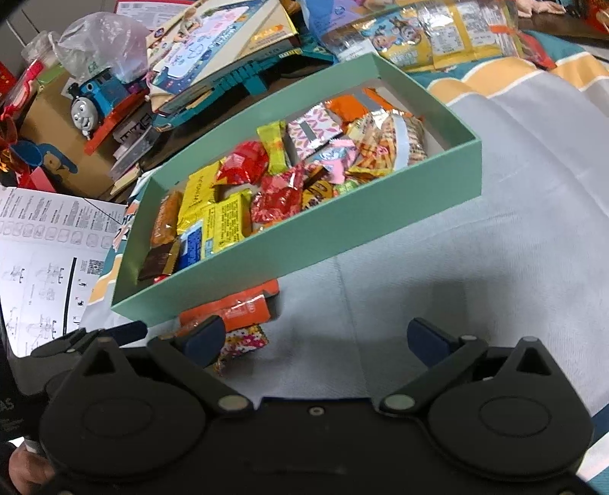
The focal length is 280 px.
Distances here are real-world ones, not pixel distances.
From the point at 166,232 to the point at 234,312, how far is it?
18.3cm

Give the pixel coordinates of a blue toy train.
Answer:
(91, 102)

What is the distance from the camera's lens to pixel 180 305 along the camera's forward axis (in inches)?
10.19

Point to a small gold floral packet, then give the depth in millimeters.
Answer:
(243, 342), 216 millimeters

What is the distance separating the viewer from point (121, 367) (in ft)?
0.20

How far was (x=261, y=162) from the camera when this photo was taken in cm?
32.8

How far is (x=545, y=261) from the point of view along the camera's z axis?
15.1cm

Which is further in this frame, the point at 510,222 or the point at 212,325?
the point at 510,222

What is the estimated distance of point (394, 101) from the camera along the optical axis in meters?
0.31

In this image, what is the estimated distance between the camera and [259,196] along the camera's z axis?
11.51 inches

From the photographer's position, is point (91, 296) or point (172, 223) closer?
point (172, 223)

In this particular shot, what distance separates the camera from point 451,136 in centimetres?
20.5

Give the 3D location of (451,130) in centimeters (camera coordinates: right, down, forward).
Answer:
(11.3, -10.1, 19.9)

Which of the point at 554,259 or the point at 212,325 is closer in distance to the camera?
the point at 212,325

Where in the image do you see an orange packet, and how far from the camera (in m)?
[236,308], 0.214 m

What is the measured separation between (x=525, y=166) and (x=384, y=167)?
135 mm

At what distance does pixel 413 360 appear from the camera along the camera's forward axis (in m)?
0.17

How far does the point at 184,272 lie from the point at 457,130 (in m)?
0.25

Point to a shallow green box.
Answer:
(304, 243)

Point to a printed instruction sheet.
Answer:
[41, 248]

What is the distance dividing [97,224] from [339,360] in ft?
2.45

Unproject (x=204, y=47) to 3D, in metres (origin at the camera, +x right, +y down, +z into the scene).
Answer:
(-0.210, -0.389, 0.403)
